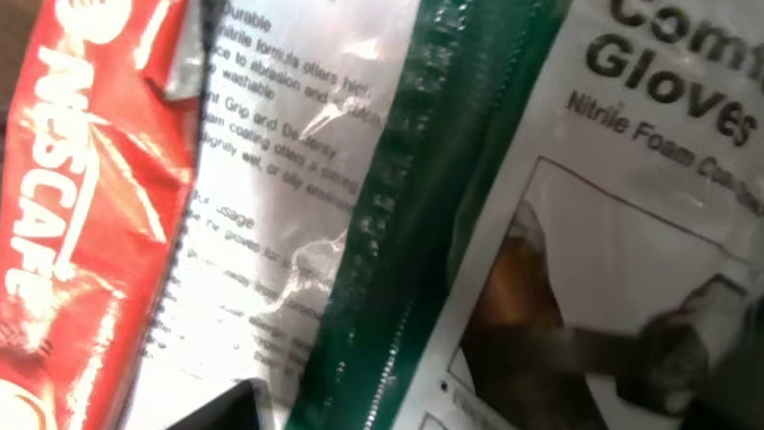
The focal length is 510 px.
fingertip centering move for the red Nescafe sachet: left by 65 millimeters; up by 36 millimeters
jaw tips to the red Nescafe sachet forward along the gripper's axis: 9 millimeters
